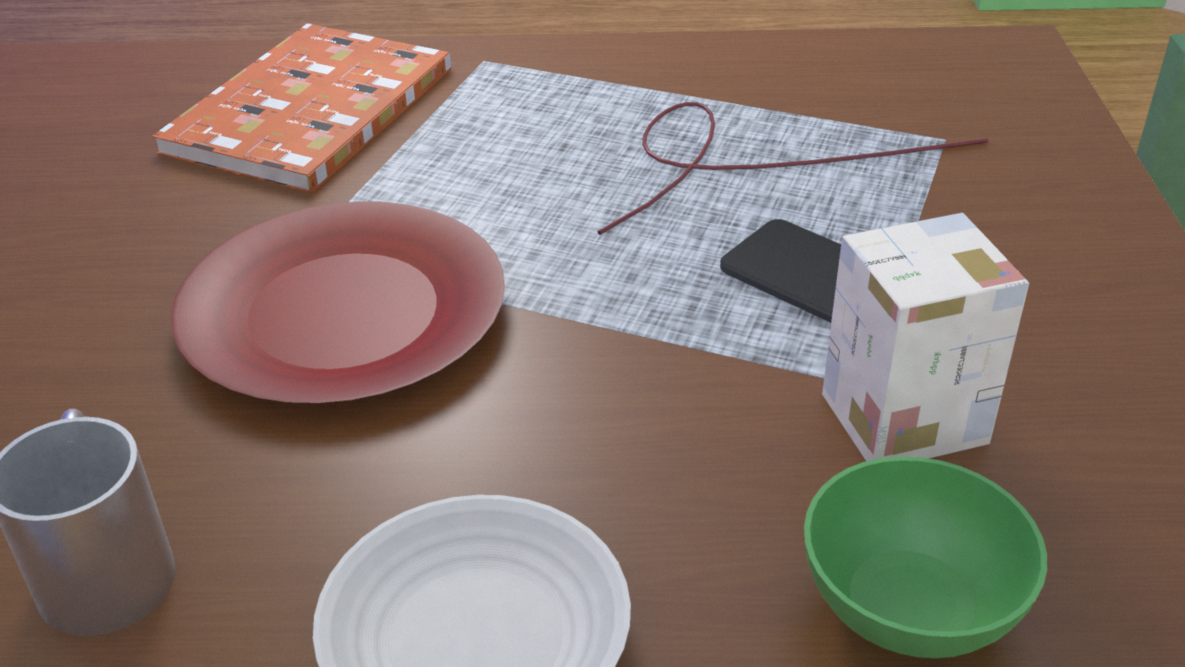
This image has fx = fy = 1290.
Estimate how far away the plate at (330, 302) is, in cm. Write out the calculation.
Actual size: about 22.0 cm
Endpoints: (171, 317), (504, 286)
Size in the image = sqrt((504 - 171)^2 + (317 - 286)^2) = 334 px
Distance = focal length * actual size / size in the image = 1290 * 22.0 / 334 = 85.0 cm
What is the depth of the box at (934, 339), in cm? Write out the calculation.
Actual size: about 10.2 cm
Endpoints: (831, 326), (1013, 349)
Size in the image = sqrt((1013 - 831)^2 + (349 - 326)^2) = 183 px
Distance = focal length * actual size / size in the image = 1290 * 10.2 / 183 = 71.9 cm
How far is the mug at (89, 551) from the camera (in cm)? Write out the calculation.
Actual size: about 11.3 cm
Endpoints: (47, 423), (116, 630)
Size in the image = sqrt((116 - 47)^2 + (630 - 423)^2) = 218 px
Distance = focal length * actual size / size in the image = 1290 * 11.3 / 218 = 66.9 cm
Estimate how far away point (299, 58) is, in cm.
113.3
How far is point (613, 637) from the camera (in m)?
0.637
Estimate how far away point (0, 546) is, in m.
0.719
